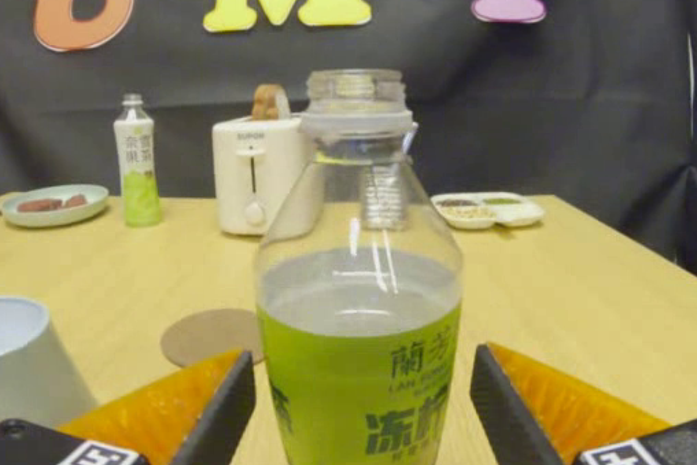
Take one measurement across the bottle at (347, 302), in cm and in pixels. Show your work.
True size: about 5.1 cm
Edges: (258, 302), (460, 302)
Size in pixels = 460 - 258 = 202 px
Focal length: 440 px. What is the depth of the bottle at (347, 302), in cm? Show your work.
Depth = focal length * true size / size in pixels = 440 * 5.1 / 202 = 11.1 cm
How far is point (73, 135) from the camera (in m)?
0.828
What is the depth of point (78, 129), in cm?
82.7
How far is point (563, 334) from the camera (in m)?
0.303
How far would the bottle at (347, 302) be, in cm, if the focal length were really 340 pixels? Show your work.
Depth = focal length * true size / size in pixels = 340 * 5.1 / 202 = 8.6 cm
